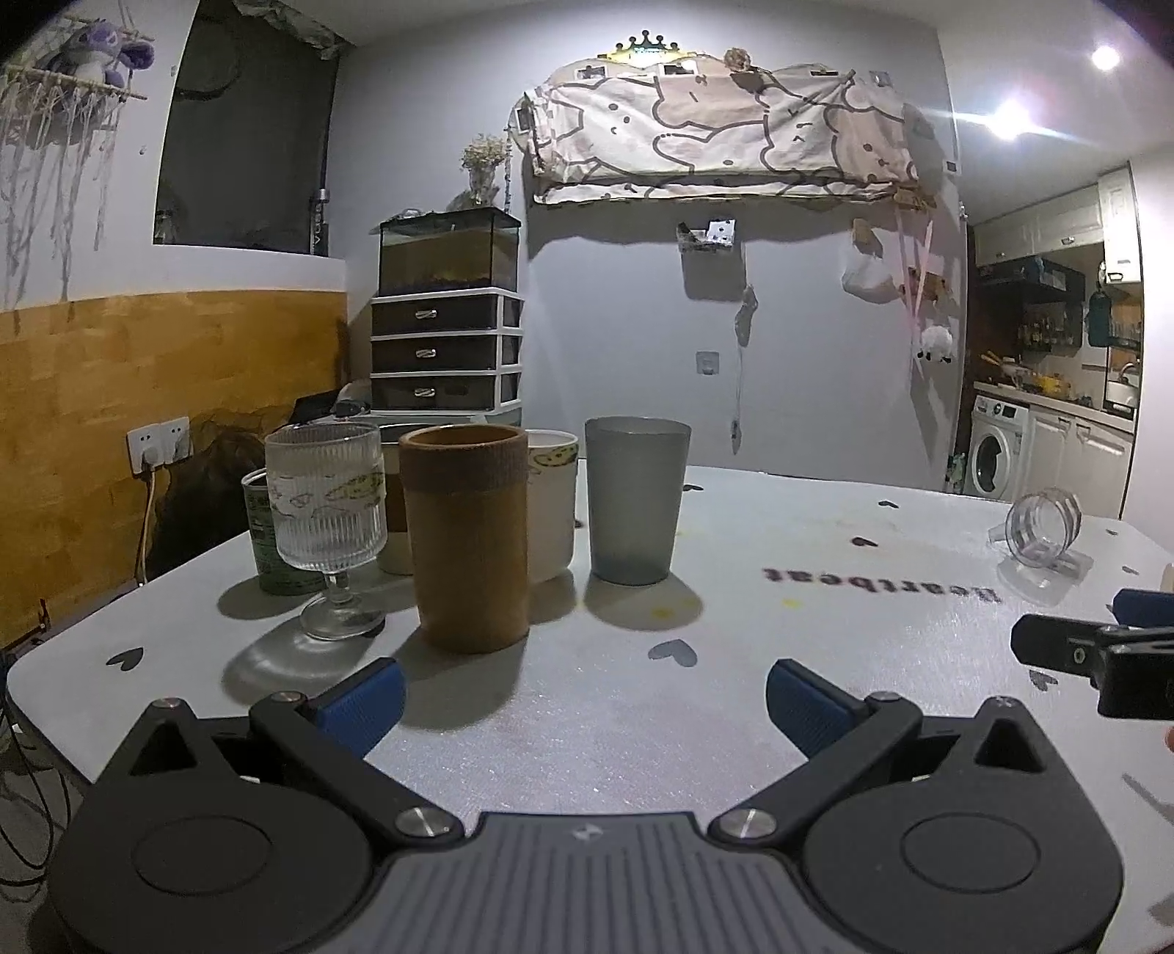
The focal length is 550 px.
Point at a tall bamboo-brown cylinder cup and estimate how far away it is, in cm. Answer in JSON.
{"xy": [462, 475], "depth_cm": 26.5}
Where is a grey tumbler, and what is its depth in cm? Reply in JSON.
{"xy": [637, 459], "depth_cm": 35.5}
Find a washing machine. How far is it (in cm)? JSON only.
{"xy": [1000, 422], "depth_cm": 229.4}
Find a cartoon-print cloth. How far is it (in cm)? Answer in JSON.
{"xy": [789, 133], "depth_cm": 96.5}
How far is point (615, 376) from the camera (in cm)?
130.2
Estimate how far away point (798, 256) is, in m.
1.10
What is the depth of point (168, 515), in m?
0.78
